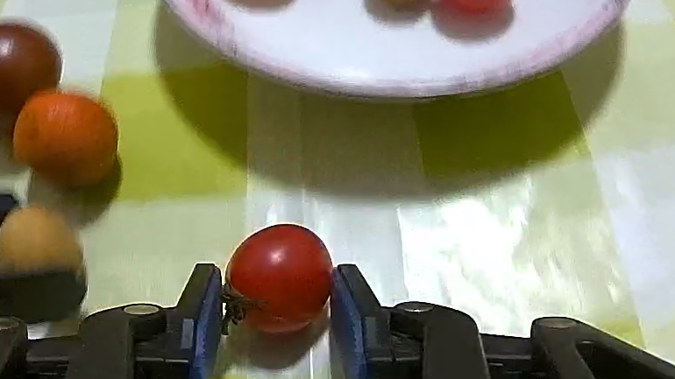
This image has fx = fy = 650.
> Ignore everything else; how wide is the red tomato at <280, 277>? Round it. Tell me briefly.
2 cm, roughly.
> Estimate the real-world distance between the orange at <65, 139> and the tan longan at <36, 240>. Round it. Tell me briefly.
Roughly 4 cm in a straight line.
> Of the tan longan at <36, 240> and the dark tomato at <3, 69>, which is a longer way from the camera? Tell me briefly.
The dark tomato, by depth.
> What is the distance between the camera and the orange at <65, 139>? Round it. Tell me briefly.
19 cm, roughly.
